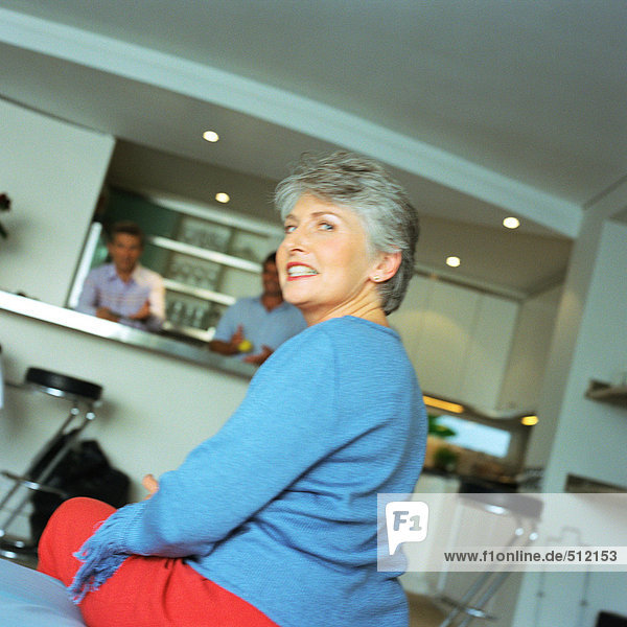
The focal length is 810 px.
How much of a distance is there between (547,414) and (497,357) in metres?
2.90

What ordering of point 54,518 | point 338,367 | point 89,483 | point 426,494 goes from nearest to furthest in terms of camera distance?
1. point 338,367
2. point 54,518
3. point 89,483
4. point 426,494

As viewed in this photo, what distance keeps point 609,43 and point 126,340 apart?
2518 mm

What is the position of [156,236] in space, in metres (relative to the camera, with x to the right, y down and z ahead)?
(-1.37, -0.67, 7.04)

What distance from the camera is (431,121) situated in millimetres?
4355

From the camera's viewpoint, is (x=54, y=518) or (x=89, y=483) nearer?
(x=54, y=518)

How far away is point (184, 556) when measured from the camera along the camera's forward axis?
3.46 feet

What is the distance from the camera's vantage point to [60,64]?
14.4ft

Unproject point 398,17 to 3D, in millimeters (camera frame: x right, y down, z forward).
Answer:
(362, -1260, 3428)

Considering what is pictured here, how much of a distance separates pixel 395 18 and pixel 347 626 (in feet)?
9.64

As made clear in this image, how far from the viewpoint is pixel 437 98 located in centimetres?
408

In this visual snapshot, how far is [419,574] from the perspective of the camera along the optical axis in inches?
255

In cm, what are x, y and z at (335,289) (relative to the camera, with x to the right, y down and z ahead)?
(4, -4, 127)

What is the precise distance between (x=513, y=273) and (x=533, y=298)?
1.55 feet

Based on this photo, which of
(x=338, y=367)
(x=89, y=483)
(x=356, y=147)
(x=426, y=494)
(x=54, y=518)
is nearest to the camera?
(x=338, y=367)

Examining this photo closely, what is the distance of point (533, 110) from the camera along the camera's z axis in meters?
3.94

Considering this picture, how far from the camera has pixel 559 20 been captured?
3.16 m

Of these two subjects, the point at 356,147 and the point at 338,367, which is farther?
the point at 356,147

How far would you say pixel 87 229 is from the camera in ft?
17.3

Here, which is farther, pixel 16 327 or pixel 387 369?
pixel 16 327

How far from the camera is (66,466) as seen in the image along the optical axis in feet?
12.4

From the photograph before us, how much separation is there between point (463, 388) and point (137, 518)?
659cm

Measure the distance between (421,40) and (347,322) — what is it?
279cm
